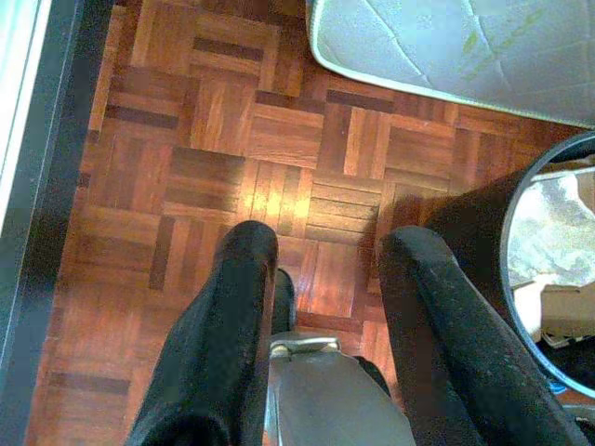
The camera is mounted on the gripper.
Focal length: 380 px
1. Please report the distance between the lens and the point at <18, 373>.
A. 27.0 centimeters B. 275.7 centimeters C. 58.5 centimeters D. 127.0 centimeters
C. 58.5 centimeters
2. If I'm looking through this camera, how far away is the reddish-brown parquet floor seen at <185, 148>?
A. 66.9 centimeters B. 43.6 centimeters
A. 66.9 centimeters
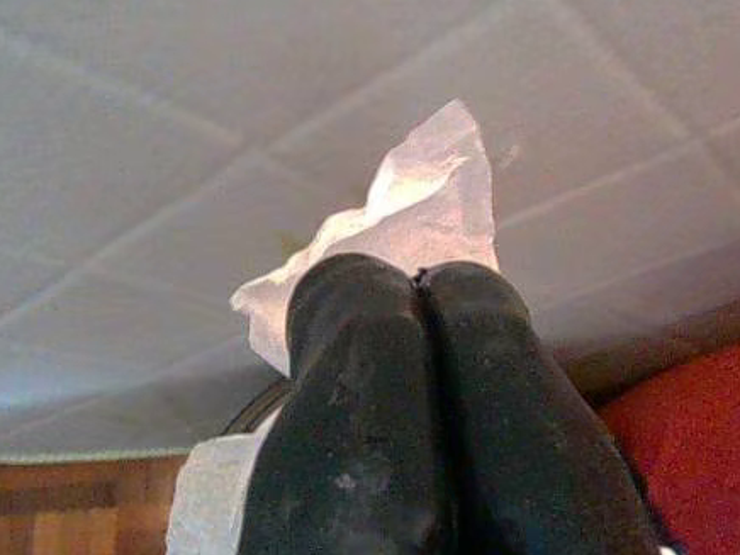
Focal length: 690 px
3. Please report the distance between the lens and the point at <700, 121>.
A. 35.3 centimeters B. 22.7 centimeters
B. 22.7 centimeters
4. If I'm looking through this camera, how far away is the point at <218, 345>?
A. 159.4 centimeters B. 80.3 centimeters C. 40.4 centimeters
C. 40.4 centimeters
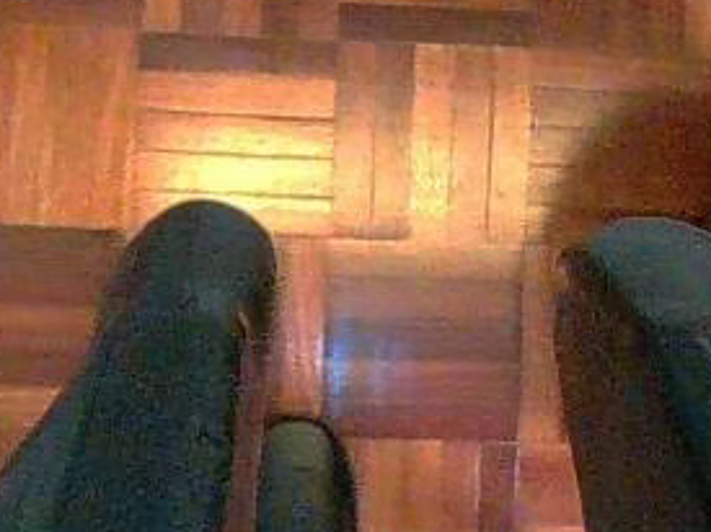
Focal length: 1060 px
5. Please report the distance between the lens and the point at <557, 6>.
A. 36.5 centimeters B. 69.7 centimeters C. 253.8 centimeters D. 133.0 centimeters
B. 69.7 centimeters
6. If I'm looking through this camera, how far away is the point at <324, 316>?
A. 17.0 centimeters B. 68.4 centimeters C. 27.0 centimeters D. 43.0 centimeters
B. 68.4 centimeters
